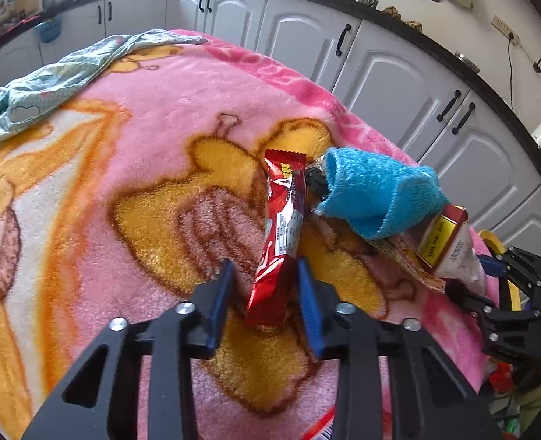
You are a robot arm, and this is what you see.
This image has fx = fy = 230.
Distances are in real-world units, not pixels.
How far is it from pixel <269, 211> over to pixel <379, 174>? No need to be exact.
7 cm
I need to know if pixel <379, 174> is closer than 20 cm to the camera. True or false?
true
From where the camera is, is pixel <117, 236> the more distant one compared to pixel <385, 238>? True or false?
false
